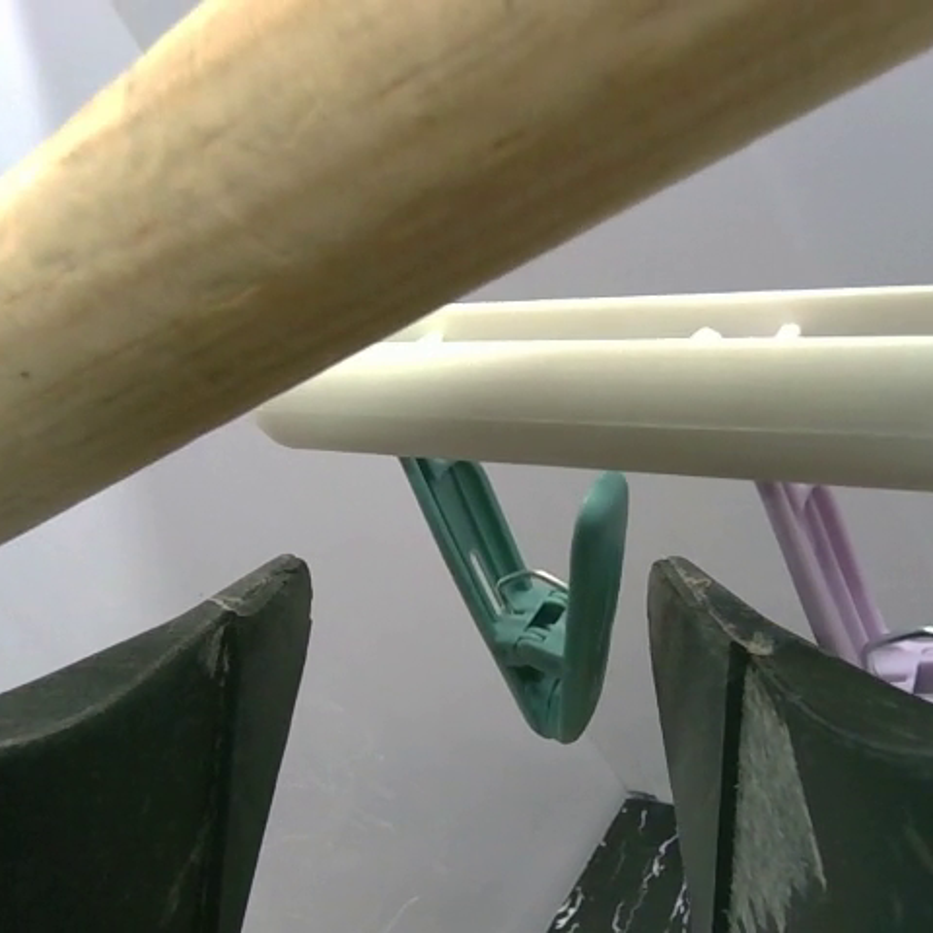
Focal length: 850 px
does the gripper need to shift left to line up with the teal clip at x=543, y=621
no
